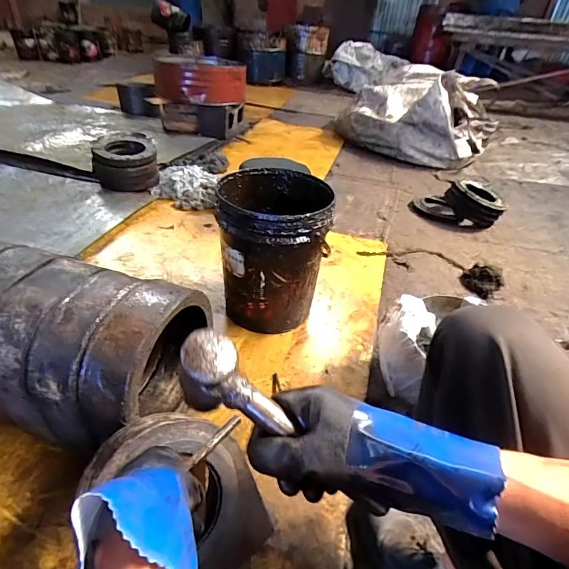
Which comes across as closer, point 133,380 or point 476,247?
point 133,380

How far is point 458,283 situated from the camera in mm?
1320

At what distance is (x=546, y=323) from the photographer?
1209 millimetres

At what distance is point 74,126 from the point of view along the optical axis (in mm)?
2263

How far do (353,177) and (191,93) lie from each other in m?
1.068

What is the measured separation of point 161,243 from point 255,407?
114.6cm

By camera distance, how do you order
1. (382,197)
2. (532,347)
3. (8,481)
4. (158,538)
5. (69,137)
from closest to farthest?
(158,538), (532,347), (8,481), (382,197), (69,137)

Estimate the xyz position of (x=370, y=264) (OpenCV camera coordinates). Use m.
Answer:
(0.323, -0.076, 1.394)

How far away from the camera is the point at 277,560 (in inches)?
24.67

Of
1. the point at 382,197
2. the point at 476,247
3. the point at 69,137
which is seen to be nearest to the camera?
the point at 476,247

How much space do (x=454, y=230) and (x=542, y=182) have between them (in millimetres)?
1064

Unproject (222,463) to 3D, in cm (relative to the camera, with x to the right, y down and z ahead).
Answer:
(-9.5, 27.6, 57.2)

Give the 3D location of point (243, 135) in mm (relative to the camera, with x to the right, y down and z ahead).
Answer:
(-283, -1043, 2593)

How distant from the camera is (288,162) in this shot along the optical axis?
156.9 centimetres

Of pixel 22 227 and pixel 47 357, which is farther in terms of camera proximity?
pixel 22 227

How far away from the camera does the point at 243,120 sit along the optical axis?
271.0 centimetres

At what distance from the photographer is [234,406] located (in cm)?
33.2

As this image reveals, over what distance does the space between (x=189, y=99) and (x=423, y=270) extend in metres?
1.731

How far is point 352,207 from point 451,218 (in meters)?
0.467

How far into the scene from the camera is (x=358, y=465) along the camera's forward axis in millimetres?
294

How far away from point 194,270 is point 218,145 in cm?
129.7

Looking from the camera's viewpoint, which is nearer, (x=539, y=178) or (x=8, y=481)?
(x=8, y=481)

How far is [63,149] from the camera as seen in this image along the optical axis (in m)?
2.019
